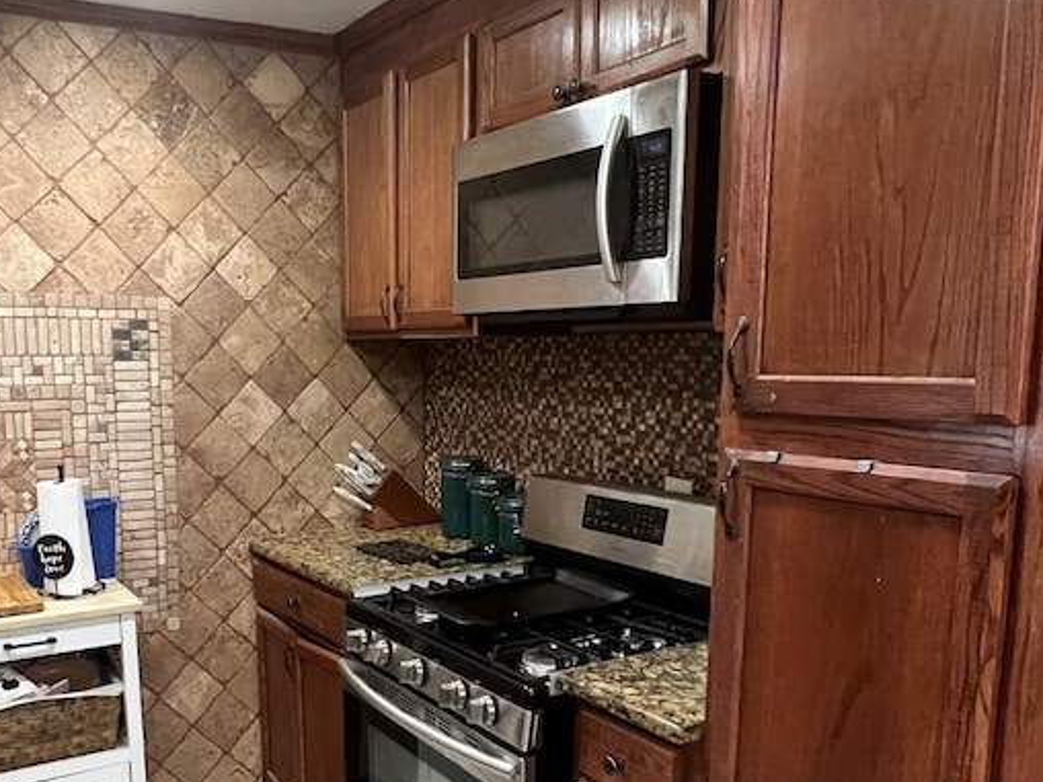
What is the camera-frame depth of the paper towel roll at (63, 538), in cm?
258.0
